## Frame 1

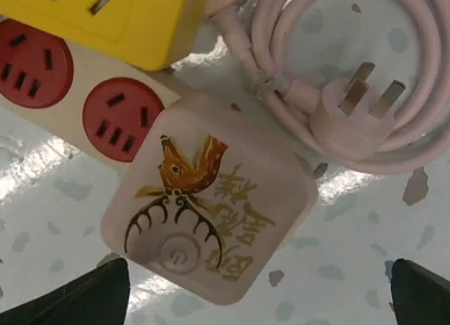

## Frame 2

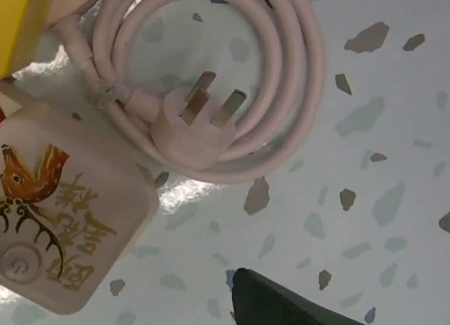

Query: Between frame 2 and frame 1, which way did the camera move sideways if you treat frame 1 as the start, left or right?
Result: right
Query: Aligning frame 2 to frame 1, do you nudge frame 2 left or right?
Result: right
